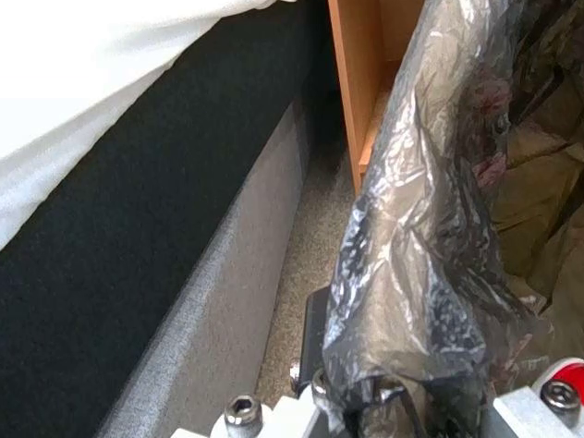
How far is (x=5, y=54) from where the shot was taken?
21.2 centimetres

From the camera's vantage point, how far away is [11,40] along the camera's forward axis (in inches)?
8.48

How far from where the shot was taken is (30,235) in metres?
0.22

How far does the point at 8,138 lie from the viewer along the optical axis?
205 mm

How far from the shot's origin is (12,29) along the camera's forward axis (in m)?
0.22

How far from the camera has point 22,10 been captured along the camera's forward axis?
222 millimetres

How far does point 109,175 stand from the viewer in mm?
257

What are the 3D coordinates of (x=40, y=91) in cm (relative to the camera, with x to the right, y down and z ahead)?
(-11.3, -4.3, 21.8)

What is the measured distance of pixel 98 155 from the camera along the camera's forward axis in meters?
0.25

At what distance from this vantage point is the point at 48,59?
0.22 metres

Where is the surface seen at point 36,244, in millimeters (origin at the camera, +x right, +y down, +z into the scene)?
(-118, 9, 222)

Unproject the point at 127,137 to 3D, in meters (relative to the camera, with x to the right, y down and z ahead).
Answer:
(-0.091, -0.034, 0.263)
